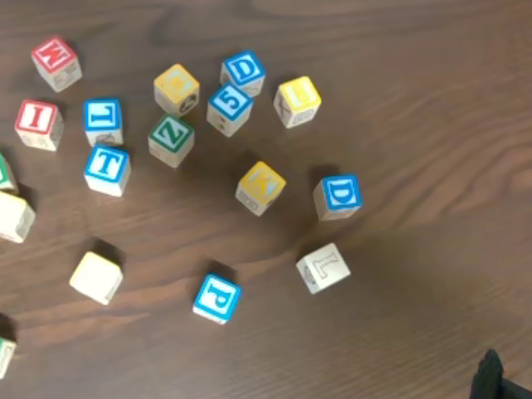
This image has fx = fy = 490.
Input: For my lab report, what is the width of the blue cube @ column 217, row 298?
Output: 0.031 m
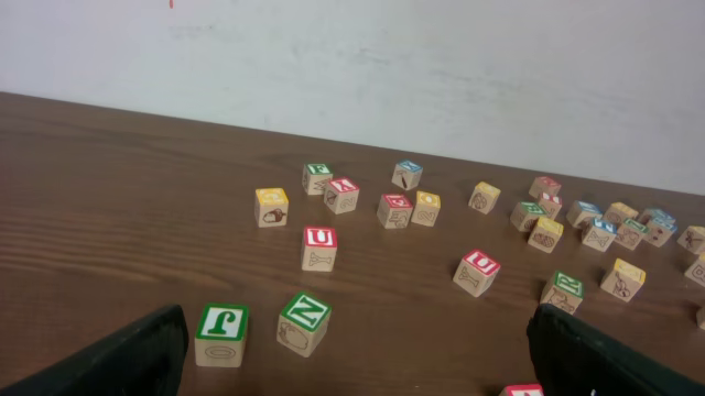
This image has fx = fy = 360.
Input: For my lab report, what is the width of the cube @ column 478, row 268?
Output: 0.036 m
